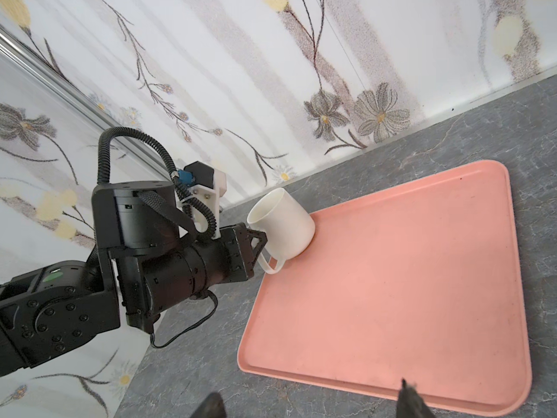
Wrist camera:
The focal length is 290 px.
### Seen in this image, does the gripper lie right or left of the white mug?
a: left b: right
b

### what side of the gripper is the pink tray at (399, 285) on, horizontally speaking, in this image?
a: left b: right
b

